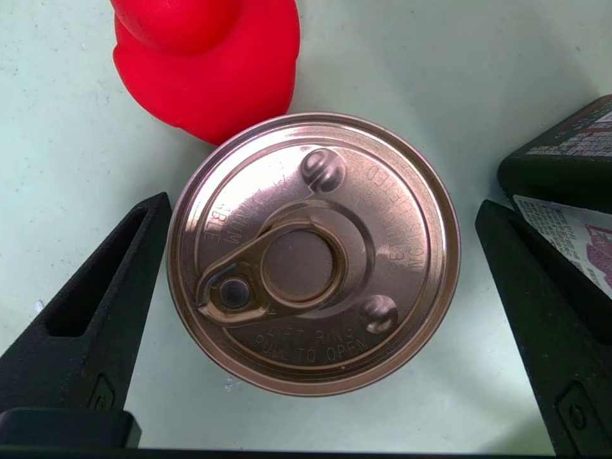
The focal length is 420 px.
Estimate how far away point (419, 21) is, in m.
0.108
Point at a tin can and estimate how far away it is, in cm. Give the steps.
Pixel: (313, 238)
Edges: (313, 113), (313, 395)
Span in pixels = 395 - 113 = 282 px
Real span: about 6.4 cm
Depth = focal length * real span / span in pixels = 420 * 6.4 / 282 = 9.5 cm
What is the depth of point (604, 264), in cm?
9.6
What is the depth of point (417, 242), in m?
0.092
